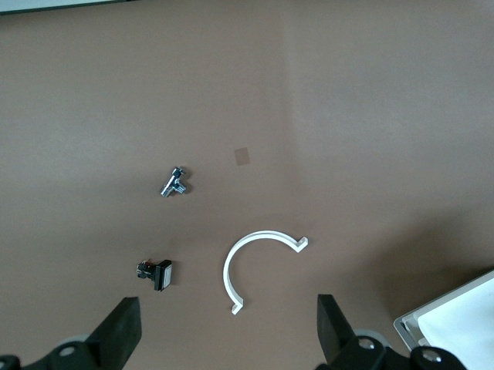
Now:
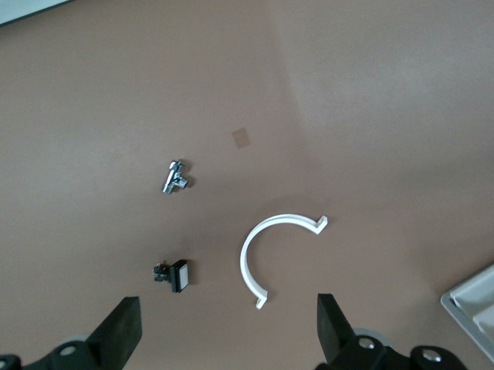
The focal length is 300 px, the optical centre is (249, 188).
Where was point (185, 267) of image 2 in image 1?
[170, 267]
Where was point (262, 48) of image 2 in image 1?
[273, 81]
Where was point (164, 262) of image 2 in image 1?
[149, 260]
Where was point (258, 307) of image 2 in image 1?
[234, 313]
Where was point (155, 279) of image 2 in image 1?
[138, 275]
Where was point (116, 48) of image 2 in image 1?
[139, 54]
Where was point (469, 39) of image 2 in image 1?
[444, 107]
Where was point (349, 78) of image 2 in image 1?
[344, 120]
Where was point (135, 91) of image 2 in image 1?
[149, 97]
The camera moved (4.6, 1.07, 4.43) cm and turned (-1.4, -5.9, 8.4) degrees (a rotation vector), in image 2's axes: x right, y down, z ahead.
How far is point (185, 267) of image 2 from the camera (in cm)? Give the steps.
Match in image 1: (170, 267)
Lens distortion: small
With the camera's turn undone = (170, 267) rotated by (1.4, 5.9, -8.4) degrees = (214, 266)
Shift in x = 214 - 185 = 29 px
Pixels from centre = 214 - 249 = -35 px
Depth = (focal length * move right - pixels from centre * move ahead) / shift = (300 * 4.6 - (-35) * 4.43) / 29 = (1380 - (-155.05)) / 29 = 1535.05 / 29 = 52.9 cm
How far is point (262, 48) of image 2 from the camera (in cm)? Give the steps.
Match in image 1: (273, 81)
Lens distortion: small
With the camera's turn undone = (273, 81) rotated by (1.4, 5.9, -8.4) degrees = (288, 67)
Shift in x = 288 - 262 = 26 px
Pixels from centre = 288 - 249 = 39 px
Depth = (focal length * move right - pixels from centre * move ahead) / shift = (300 * 4.6 - 39 * 4.43) / 26 = (1380 - 172.77) / 26 = 1207.23 / 26 = 46.4 cm
